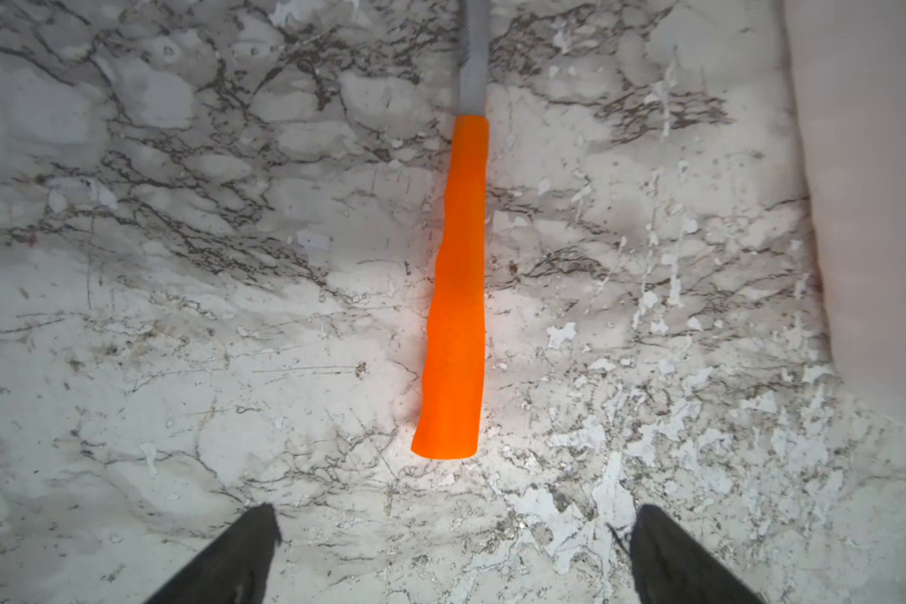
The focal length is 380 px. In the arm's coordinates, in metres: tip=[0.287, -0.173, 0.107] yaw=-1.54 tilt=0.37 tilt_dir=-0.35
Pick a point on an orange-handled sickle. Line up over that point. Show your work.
Orange-handled sickle: pixel (448, 429)
Spot straight below the gripper: (419, 399)
Gap right in the image ≈ 0.013 m
Gap up in the image ≈ -0.011 m
Image right, in the arm's axes = (cos(yaw), sin(yaw)) = (cos(-1.54), sin(-1.54)) = (0.031, -1.000)
Image up, in the arm's axes = (-sin(yaw), cos(yaw)) = (1.000, 0.031)
Move = gap right · image right + gap up · image up = 0.013 · (0.031, -1.000) + (-0.011) · (1.000, 0.031) = (-0.011, -0.013) m
New position = tip + move = (0.287, -0.173) + (-0.011, -0.013) = (0.276, -0.186) m
Length of the move = √((-0.011)² + (-0.013)²) = 0.017 m
Lined up before the move (within 0.02 m)? 0.017 < 0.02, so yes
